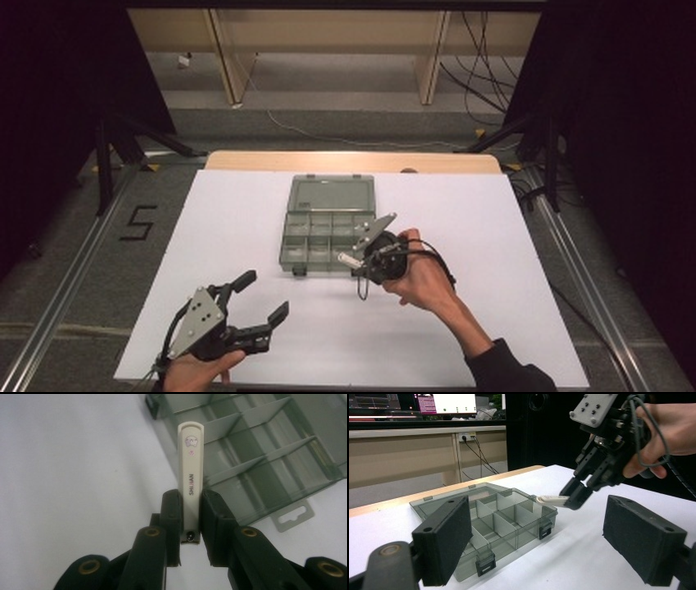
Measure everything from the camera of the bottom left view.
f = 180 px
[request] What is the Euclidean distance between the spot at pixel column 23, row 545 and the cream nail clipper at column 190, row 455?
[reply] 17.2 cm.
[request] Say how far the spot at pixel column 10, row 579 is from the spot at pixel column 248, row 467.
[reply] 23.7 cm.
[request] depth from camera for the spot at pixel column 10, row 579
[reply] 15.0 cm.
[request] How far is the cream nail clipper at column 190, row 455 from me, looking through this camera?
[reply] 8.5 cm.
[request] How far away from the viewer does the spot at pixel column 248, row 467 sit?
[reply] 17.8 cm.
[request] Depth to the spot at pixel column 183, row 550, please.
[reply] 17.3 cm.
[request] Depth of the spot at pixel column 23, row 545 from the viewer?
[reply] 15.7 cm.
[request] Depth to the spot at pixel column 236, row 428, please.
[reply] 18.6 cm.
